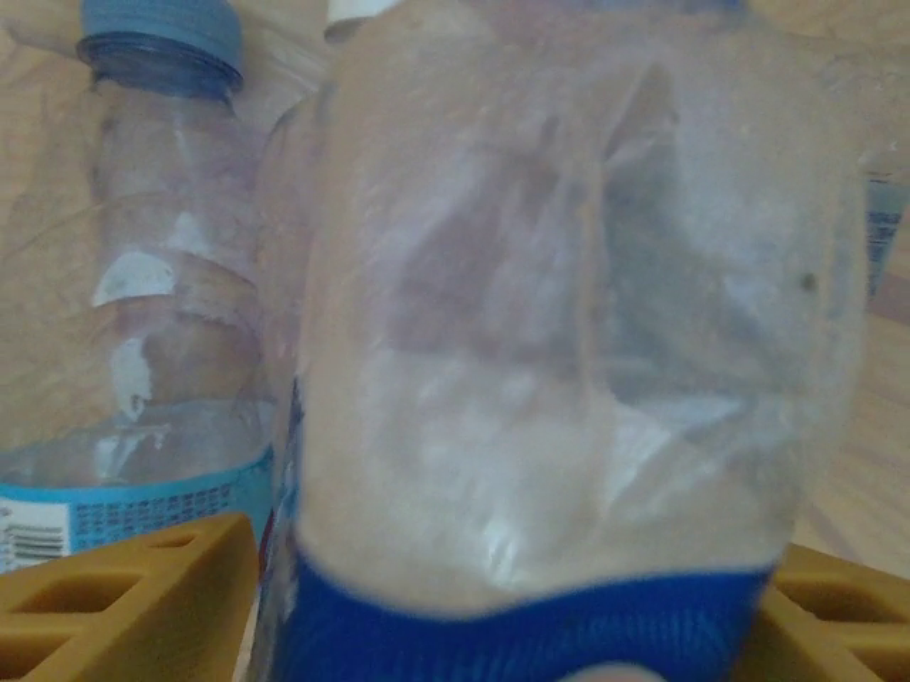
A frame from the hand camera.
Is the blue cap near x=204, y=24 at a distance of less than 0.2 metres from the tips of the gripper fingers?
yep

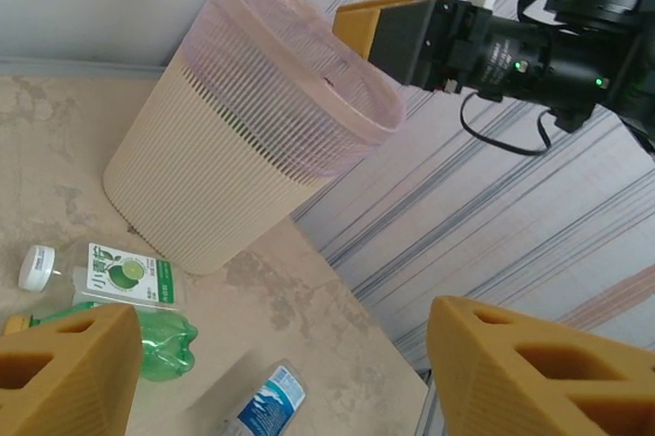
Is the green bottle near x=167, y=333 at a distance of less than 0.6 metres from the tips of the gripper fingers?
yep

